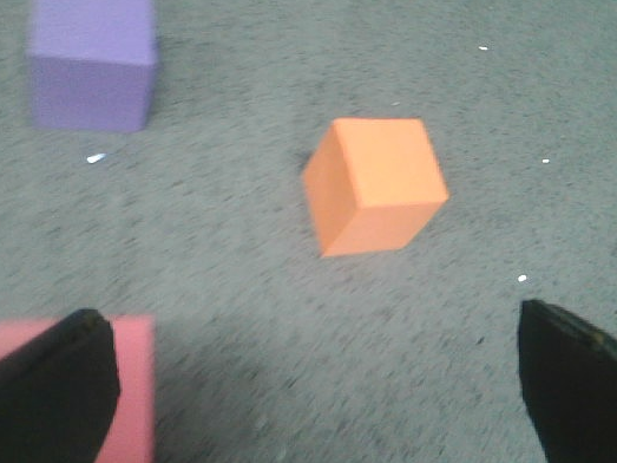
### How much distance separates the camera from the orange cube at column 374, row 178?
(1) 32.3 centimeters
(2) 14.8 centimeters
1

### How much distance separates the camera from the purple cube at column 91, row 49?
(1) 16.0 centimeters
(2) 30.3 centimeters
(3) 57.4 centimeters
2

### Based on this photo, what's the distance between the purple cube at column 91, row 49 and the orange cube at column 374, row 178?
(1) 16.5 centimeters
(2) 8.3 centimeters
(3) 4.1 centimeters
1

